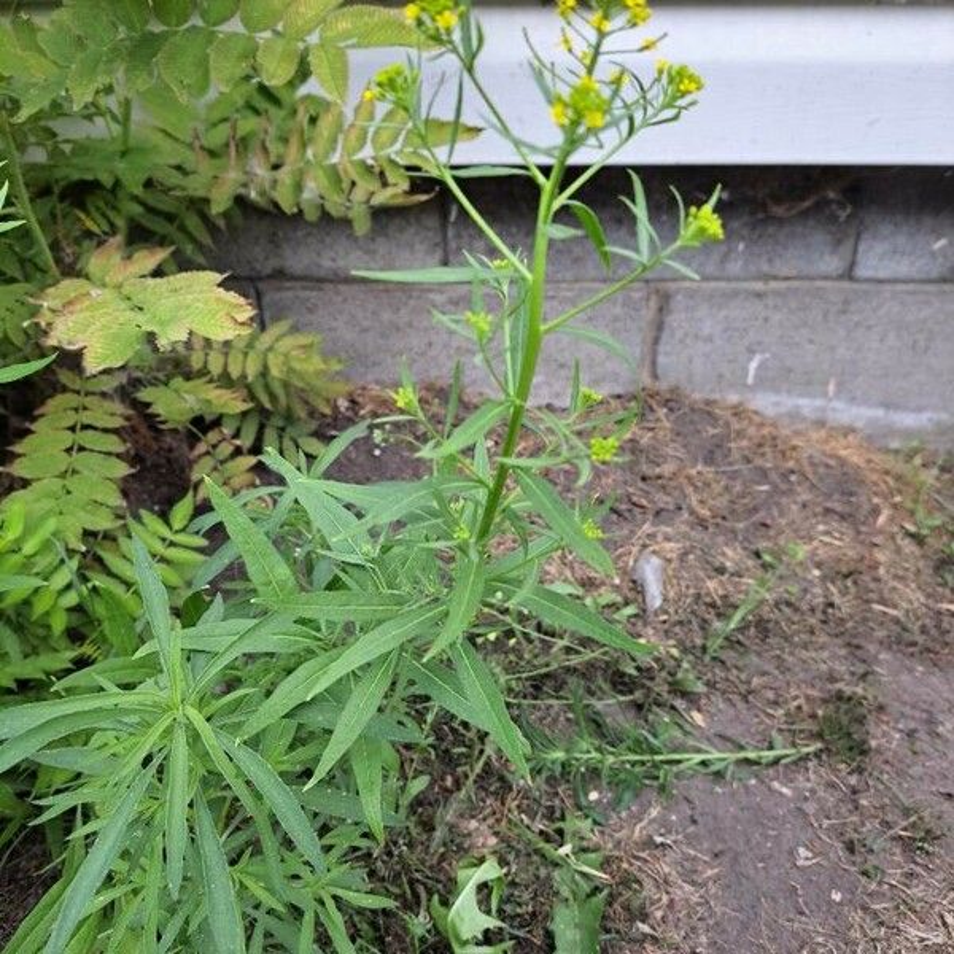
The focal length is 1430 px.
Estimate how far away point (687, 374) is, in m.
1.498
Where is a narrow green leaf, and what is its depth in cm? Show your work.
Location: (177, 808)
Opposite edges: (174, 899), (180, 722)
Span in the image = sqrt((180 - 174)^2 + (899 - 722)^2) = 177 px
Real span: about 9.8 cm
Distance = focal length * real span / span in the image = 1430 * 9.8 / 177 = 79.2 cm
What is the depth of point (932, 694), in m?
1.214
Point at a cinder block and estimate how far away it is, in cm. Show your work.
Location: (748, 210)
Opposite edges: (452, 217), (856, 226)
Span in the image = sqrt((856 - 452)^2 + (226 - 217)^2) = 404 px
Real span: about 39.7 cm
Distance = focal length * real span / span in the image = 1430 * 39.7 / 404 = 140.5 cm
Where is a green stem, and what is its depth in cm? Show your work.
Location: (528, 345)
Opposite edges: (484, 542), (566, 148)
Span in the image = sqrt((566 - 484)^2 + (542 - 148)^2) = 402 px
Real span: about 21.4 cm
Distance = focal length * real span / span in the image = 1430 * 21.4 / 402 = 76.1 cm
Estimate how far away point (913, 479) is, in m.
1.458
